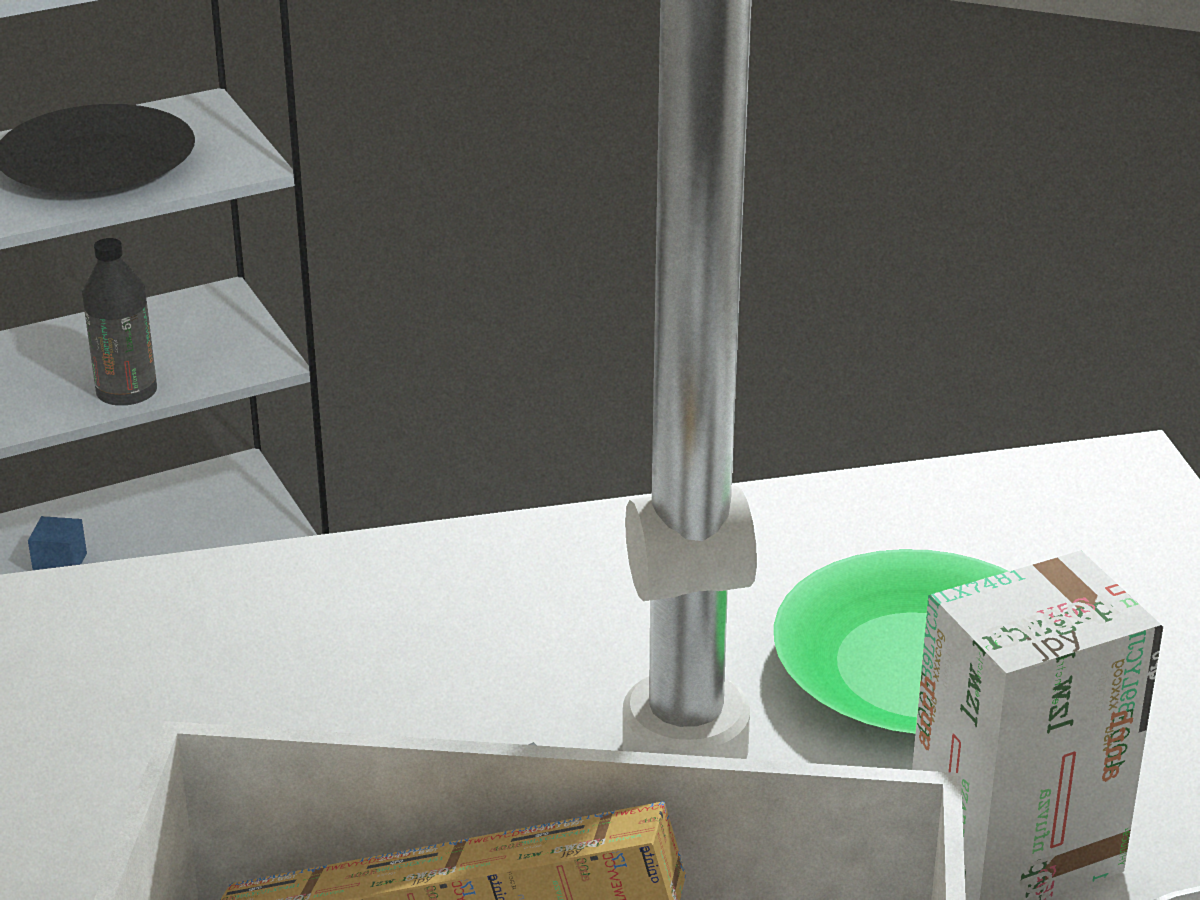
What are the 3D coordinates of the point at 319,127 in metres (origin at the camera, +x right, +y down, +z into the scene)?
(-0.462, -0.531, 3.931)

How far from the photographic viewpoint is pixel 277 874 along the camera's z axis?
3.785ft

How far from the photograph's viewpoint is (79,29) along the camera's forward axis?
426.7 centimetres

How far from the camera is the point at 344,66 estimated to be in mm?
4132

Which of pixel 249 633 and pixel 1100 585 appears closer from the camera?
pixel 1100 585

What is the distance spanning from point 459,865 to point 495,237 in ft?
8.400

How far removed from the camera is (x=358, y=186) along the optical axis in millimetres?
3753

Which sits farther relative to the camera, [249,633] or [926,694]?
[249,633]

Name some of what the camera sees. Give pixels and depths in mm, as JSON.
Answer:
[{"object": "box", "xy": [1038, 722], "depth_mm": 1140}]

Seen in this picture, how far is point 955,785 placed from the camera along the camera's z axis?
1.108 meters

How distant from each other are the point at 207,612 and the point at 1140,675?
0.560 meters

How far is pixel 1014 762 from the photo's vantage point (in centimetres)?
114.7

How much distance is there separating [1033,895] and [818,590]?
258mm

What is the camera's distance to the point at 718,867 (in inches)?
45.35

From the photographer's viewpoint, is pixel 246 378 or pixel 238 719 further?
pixel 246 378

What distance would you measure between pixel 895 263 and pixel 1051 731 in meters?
2.440

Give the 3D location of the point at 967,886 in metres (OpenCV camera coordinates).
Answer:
(0.185, 0.219, 1.199)

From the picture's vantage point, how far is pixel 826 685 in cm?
134.0
